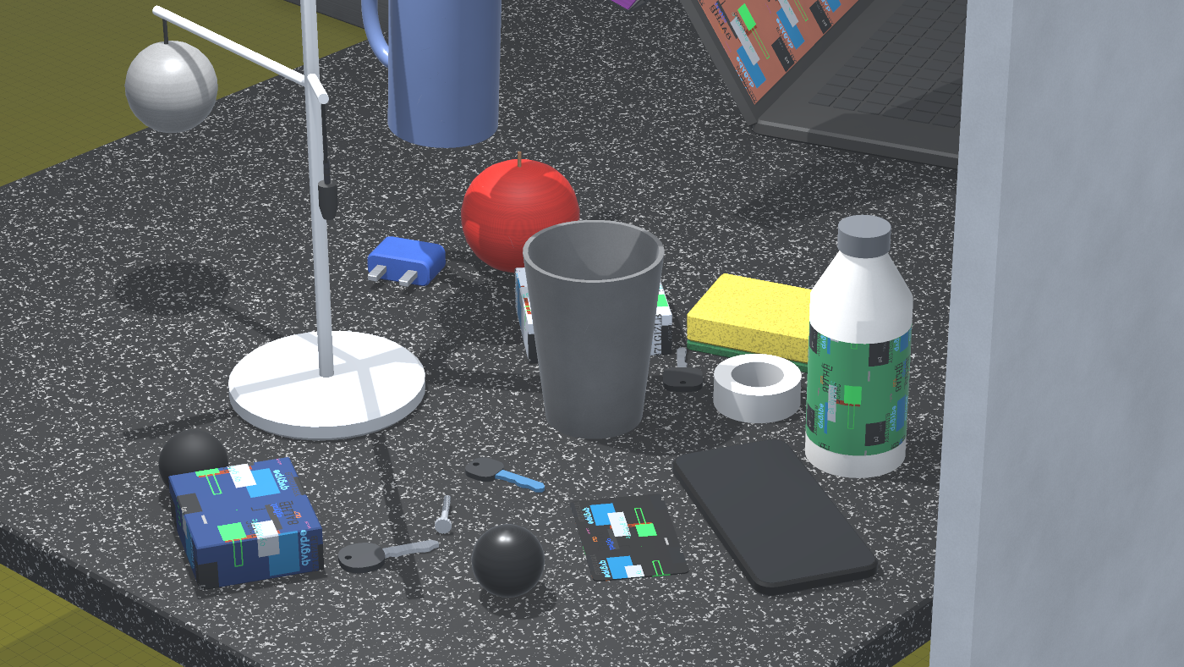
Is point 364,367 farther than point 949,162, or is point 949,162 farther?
point 949,162

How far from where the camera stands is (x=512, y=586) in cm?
165.4

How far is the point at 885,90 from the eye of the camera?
2.25m

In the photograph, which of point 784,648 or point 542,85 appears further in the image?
point 542,85

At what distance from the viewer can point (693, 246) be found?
2.06 meters

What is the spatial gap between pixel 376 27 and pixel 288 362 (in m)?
0.21

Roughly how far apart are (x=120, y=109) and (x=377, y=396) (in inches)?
82.92

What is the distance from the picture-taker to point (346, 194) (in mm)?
2130

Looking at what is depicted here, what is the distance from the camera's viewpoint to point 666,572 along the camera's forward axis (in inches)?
66.68

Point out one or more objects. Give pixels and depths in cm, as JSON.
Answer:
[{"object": "key", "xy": [377, 555], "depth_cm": 170.5}, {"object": "box", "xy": [245, 523], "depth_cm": 168.9}]

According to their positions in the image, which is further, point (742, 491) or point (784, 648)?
point (742, 491)

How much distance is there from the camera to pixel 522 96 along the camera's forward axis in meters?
2.28

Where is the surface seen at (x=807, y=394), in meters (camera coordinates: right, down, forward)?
(0.126, 0.036, 1.791)

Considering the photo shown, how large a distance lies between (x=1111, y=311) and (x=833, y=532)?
49.5 centimetres

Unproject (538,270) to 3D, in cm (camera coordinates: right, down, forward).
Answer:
(-3.1, -3.7, 177.8)

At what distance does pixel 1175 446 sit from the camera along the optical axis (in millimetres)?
1324

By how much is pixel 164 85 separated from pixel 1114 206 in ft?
2.64

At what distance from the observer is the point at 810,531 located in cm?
171.8
